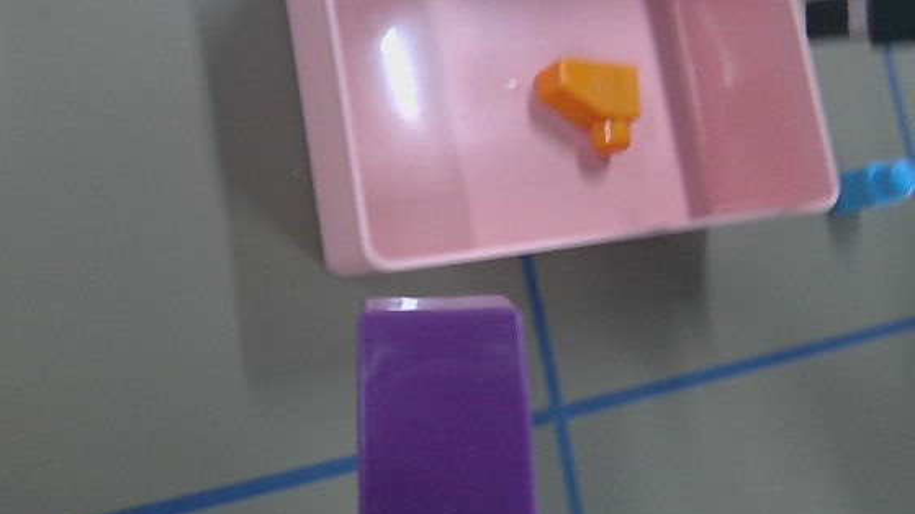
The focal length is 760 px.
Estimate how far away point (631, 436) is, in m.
0.521
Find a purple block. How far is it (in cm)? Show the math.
Location: (444, 398)
Opposite edges: (361, 470), (533, 468)
Size in the image = √((533 − 361)² + (470 − 468)²) = 172 px
Actual size ≈ 3.0 cm
Distance from the camera = focal length × actual size / size in the image = 760 × 3.0 / 172 = 13.3 cm
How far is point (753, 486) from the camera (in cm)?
55.0
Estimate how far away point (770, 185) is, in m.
0.524
